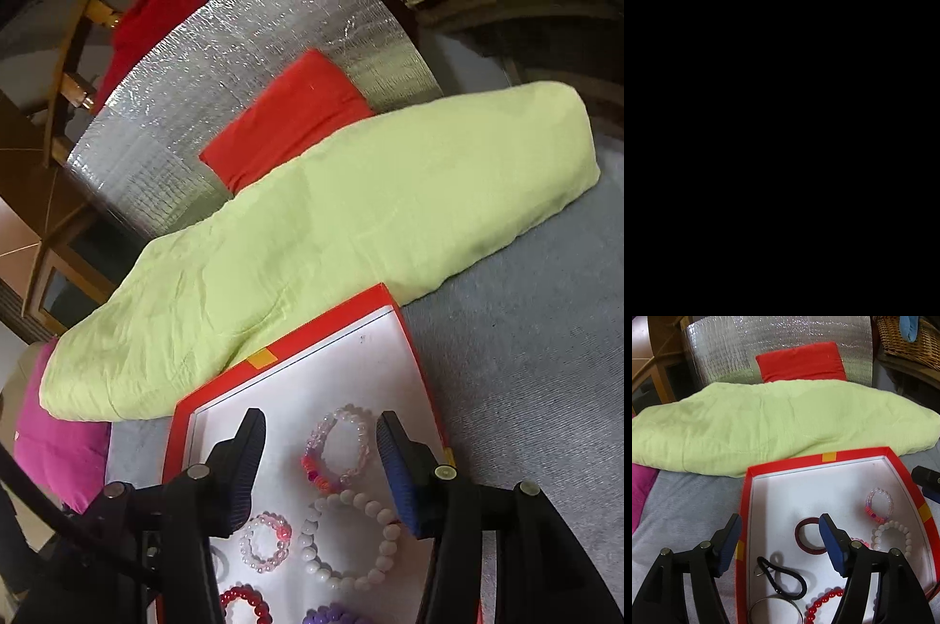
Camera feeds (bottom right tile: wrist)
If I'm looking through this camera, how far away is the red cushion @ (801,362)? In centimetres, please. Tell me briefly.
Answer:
The red cushion @ (801,362) lies at roughly 54.4 centimetres from the camera.
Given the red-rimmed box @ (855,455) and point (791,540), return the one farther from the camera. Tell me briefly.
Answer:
Depth comparison of the red-rimmed box @ (855,455) and point (791,540): the farther is the red-rimmed box @ (855,455).
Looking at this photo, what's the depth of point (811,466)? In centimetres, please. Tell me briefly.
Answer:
The distance between the lens and point (811,466) is 24.4 centimetres.
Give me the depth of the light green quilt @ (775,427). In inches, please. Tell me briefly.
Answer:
The light green quilt @ (775,427) is at a depth of 9.7 inches.
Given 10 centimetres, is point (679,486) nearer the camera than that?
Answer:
No
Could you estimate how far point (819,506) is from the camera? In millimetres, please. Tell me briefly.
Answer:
Relative to the camera, point (819,506) sits at a depth of 196 millimetres.
